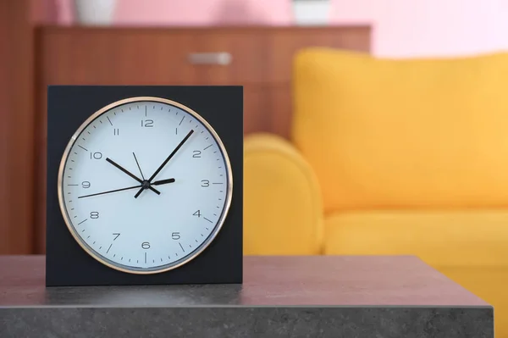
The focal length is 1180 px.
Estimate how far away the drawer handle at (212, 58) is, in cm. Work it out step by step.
Endpoints: (187, 58), (232, 58)
Actual size ~ 12.0 cm
Size in pixels = 232 - 187 = 45 px
Depth = focal length * actual size / size in pixels = 1180 * 12.0 / 45 = 314.7 cm
